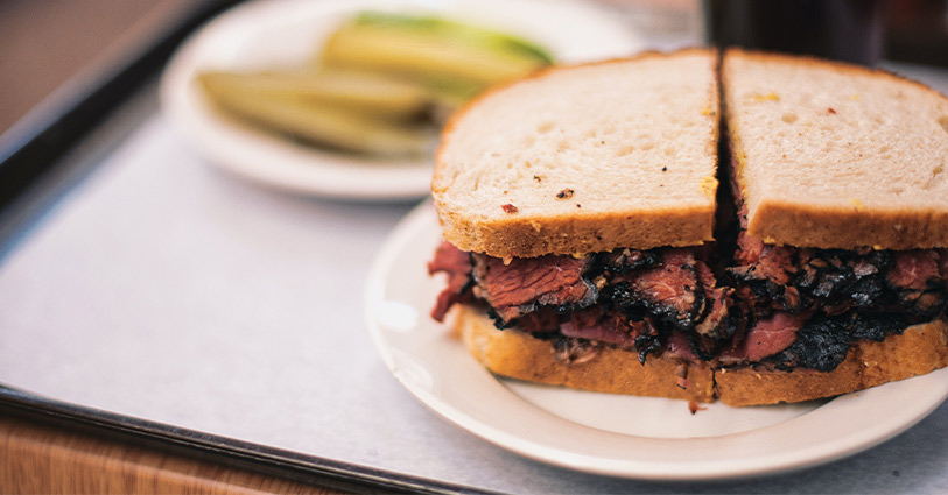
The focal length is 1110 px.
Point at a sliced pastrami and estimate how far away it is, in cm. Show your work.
Pixel: (532, 283)
Edges: (477, 283), (595, 287)
Apparent span = sqrt((595 - 477)**2 + (287 - 283)**2) = 118 px
Actual span ~ 2.8 cm
Distance from the camera = focal length * actual span / apparent span = 1110 * 2.8 / 118 = 26.3 cm
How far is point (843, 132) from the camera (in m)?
0.277
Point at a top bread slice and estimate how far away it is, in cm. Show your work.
Pixel: (585, 158)
Edges: (434, 198), (716, 126)
Apparent span = sqrt((716 - 434)**2 + (198 - 126)**2) = 291 px
Actual span ~ 7.5 cm
Distance from the camera = focal length * actual span / apparent span = 1110 * 7.5 / 291 = 28.6 cm
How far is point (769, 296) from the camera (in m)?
0.256
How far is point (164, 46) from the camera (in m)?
0.483
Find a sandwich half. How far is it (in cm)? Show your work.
Pixel: (588, 225)
Edges: (577, 386), (595, 64)
Apparent span = sqrt((595 - 577)**2 + (386 - 64)**2) = 323 px
Actual span ~ 7.9 cm
Distance from the camera = focal length * actual span / apparent span = 1110 * 7.9 / 323 = 27.1 cm
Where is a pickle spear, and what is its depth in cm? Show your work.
Pixel: (314, 117)
Edges: (197, 79), (430, 147)
Apparent span = sqrt((430 - 197)**2 + (147 - 79)**2) = 243 px
Actual span ~ 8.8 cm
Distance from the camera = focal length * actual span / apparent span = 1110 * 8.8 / 243 = 40.2 cm
